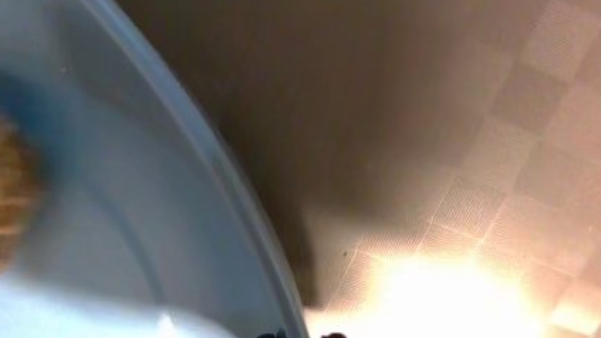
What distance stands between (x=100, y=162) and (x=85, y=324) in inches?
1.62

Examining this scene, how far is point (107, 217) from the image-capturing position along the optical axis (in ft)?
0.33

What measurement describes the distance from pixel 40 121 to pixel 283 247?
56 millimetres

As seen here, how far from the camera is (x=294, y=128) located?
0.09 m

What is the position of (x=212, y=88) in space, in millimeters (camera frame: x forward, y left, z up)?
(92, 17, 16)

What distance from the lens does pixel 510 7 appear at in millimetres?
86

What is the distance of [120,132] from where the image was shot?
0.09 metres

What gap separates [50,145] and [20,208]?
1.4 centimetres

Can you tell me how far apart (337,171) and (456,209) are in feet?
0.09

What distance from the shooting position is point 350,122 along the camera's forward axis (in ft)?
0.30

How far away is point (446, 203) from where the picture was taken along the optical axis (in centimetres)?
9.6

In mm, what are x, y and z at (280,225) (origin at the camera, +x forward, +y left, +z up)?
(99, 4, -12)

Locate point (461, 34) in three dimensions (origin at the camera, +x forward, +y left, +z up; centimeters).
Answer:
(8.7, -3.0, 2.5)

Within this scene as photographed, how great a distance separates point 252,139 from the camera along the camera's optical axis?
0.309ft

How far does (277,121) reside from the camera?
0.306 feet

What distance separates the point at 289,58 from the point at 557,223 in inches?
2.60

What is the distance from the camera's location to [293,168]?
3.76 inches
